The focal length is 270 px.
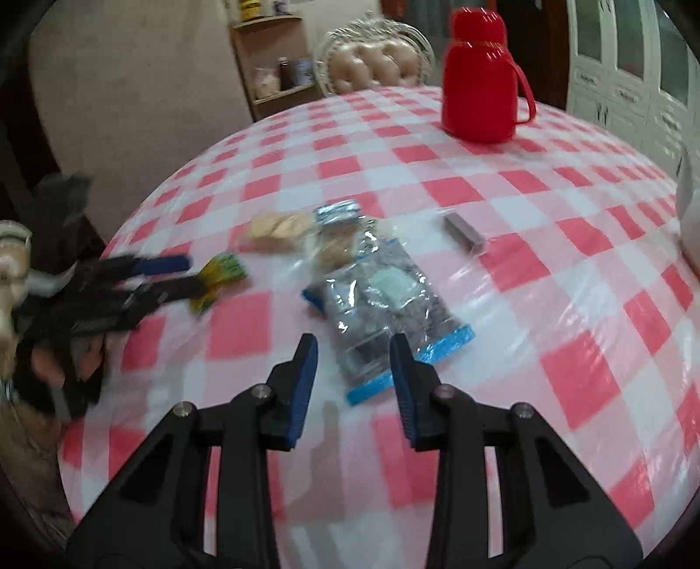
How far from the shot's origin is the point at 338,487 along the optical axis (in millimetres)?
110

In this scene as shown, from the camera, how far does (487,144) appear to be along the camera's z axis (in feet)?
1.179

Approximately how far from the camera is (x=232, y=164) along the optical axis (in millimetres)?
437

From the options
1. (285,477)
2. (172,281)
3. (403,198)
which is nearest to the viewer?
(285,477)

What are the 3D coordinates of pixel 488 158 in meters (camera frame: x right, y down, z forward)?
(0.193, -0.170, 0.324)

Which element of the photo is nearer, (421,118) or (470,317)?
(470,317)

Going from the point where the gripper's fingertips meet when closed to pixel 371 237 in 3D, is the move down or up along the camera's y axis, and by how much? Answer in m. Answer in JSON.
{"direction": "up", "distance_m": 0.068}

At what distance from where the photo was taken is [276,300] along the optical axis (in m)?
0.203

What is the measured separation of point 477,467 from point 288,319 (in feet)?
0.535

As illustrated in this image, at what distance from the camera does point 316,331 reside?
0.181 m

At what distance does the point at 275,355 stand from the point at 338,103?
2.436 feet

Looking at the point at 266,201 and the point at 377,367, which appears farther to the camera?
the point at 266,201

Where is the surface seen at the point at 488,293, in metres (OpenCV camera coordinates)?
(0.099, 0.013, 0.180)

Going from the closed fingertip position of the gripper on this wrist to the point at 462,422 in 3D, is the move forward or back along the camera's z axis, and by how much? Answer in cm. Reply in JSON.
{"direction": "back", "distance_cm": 6.7}

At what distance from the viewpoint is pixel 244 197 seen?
330 mm

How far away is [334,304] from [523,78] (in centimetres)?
41.7

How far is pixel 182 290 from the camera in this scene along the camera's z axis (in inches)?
6.32

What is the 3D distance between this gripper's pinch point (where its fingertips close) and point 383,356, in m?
0.021

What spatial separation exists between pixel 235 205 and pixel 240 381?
24.1 centimetres

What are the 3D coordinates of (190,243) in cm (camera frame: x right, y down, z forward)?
(-19.3, -3.9, 27.5)

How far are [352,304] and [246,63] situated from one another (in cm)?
122.5

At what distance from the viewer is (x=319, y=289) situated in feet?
0.571

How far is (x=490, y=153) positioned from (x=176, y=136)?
106.7 cm

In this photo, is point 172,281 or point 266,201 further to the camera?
point 266,201

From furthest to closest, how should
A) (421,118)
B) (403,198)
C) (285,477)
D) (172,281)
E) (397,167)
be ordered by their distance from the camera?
(421,118), (397,167), (403,198), (172,281), (285,477)

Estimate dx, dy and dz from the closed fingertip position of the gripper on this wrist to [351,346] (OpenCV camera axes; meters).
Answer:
(-0.002, 0.003, 0.019)

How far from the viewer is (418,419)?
70 millimetres
